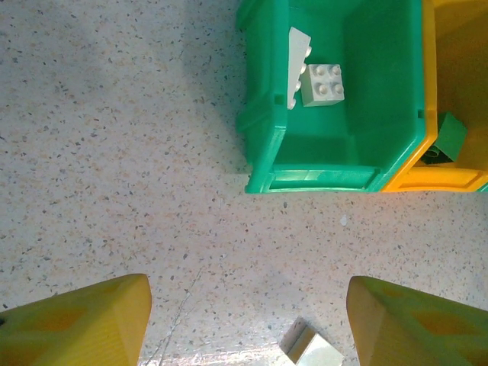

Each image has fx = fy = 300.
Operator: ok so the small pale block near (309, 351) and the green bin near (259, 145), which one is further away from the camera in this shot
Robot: the small pale block
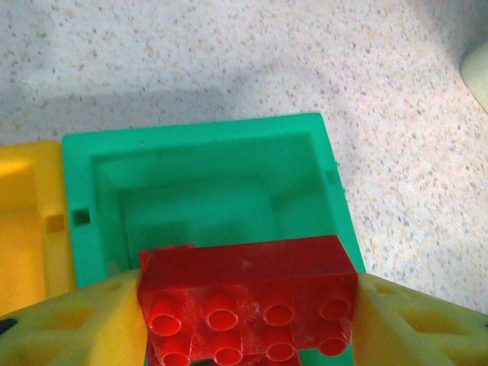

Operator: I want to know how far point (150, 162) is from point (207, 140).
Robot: 3.6 centimeters
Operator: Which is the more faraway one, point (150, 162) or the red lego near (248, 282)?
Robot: point (150, 162)
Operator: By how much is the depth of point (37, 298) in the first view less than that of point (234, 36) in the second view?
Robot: 4.6 centimeters
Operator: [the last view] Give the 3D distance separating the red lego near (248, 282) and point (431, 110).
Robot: 27.7 centimeters
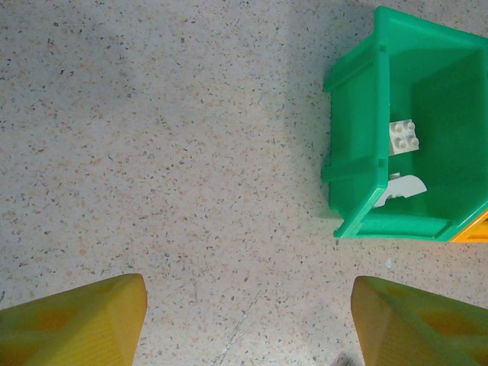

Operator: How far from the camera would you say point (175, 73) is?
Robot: 25.7 centimeters
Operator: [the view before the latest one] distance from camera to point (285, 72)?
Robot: 24.8 centimeters
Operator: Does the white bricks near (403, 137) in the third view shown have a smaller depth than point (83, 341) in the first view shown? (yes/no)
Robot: no
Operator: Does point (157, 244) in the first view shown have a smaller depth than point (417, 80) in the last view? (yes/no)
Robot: yes
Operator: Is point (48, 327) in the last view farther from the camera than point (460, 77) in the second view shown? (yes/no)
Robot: no
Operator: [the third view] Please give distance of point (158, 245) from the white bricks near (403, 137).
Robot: 25.0 centimeters
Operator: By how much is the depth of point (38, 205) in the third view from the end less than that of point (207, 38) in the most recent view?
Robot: 6.6 centimeters
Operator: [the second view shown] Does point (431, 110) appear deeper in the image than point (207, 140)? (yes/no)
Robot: yes
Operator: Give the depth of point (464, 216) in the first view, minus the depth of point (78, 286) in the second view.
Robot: 22.3 centimeters
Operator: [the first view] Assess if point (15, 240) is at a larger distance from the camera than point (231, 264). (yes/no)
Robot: no
